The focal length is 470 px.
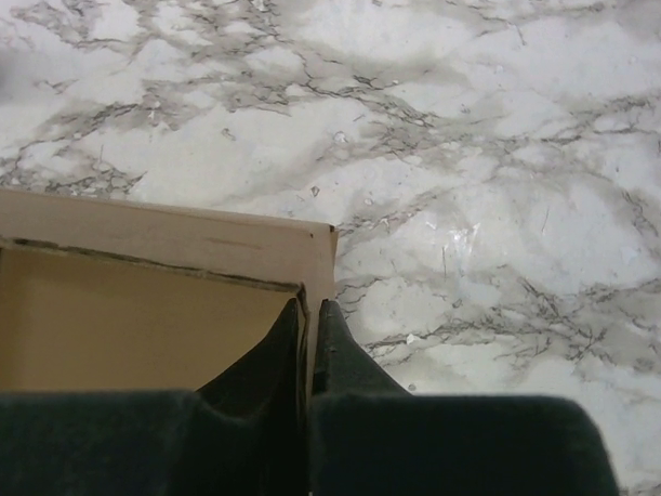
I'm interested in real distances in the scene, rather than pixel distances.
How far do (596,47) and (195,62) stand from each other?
308 millimetres

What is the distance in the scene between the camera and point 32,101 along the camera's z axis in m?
0.363

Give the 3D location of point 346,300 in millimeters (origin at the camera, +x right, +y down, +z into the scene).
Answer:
(12, 40, 358)

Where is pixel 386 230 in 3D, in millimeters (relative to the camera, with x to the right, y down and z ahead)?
(43, -14, 358)

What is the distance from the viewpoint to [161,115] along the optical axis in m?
0.361

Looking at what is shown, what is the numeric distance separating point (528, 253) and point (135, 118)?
318mm

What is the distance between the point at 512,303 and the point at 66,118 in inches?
14.61

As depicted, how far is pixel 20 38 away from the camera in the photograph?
0.364 meters

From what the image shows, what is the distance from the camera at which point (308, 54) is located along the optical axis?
360 millimetres

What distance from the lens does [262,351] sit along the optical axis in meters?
0.098

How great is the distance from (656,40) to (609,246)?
0.531 feet

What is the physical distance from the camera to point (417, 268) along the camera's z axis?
1.172ft

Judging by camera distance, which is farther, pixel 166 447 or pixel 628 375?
pixel 628 375

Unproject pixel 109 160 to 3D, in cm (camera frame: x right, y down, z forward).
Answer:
(-17.0, -6.7, 36.2)

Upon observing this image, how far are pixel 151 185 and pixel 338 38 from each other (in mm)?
182

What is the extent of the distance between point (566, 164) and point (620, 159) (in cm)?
4.2

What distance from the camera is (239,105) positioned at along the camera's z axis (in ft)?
1.182

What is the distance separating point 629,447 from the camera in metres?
0.354

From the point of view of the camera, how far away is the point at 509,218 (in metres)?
0.356
